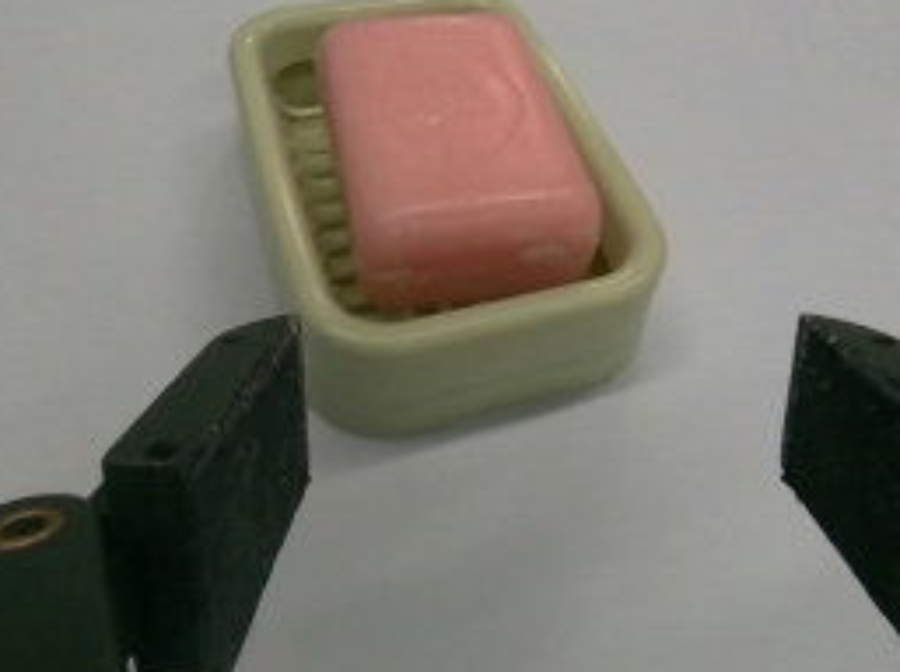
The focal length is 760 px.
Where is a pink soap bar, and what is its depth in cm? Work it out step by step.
Location: (467, 187)
Edges: (342, 174), (566, 132)
Size in pixels = sqrt((566 - 342)^2 + (174 - 132)^2) = 228 px
Actual size ≈ 5.1 cm
Distance = focal length * actual size / size in pixels = 760 * 5.1 / 228 = 17.0 cm
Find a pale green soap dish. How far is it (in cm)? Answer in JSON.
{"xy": [411, 372], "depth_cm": 15.6}
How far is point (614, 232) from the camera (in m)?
0.177
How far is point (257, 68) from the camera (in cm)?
19.6
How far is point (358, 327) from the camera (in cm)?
15.2
